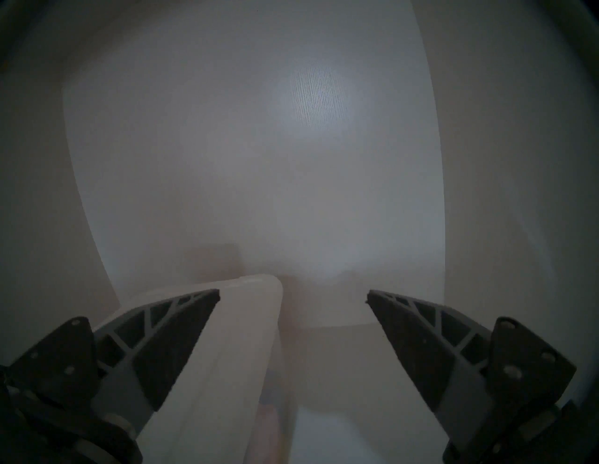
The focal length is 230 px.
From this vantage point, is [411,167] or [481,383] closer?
[481,383]

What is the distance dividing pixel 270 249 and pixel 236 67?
40.4 centimetres

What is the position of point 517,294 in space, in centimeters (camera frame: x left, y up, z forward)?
(-30.0, -8.9, 25.2)

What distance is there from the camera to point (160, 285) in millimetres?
628

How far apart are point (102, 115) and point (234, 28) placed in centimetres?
41.8

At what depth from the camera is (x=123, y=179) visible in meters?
0.551

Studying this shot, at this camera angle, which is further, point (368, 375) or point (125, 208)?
point (125, 208)

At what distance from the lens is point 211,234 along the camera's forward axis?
557mm

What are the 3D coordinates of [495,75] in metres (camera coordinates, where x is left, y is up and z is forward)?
(-0.248, 0.191, 0.217)

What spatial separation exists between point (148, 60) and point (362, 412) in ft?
2.799

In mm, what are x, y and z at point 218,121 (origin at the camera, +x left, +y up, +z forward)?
(170, 234, 477)

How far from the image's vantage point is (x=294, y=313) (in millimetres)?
588

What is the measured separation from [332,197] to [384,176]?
0.116m

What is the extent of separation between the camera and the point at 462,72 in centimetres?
28.8

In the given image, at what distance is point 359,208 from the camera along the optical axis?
0.488 metres

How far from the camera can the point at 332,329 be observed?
0.580 m

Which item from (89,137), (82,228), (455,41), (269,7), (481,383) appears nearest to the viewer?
(481,383)

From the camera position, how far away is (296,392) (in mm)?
417

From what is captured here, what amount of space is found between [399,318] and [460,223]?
0.419 m

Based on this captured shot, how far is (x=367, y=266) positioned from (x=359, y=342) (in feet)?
0.595

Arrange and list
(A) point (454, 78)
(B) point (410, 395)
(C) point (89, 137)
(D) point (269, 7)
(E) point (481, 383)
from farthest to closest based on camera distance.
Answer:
(C) point (89, 137)
(D) point (269, 7)
(B) point (410, 395)
(A) point (454, 78)
(E) point (481, 383)

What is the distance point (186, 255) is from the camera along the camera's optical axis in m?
0.585

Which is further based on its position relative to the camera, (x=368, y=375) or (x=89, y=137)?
(x=89, y=137)
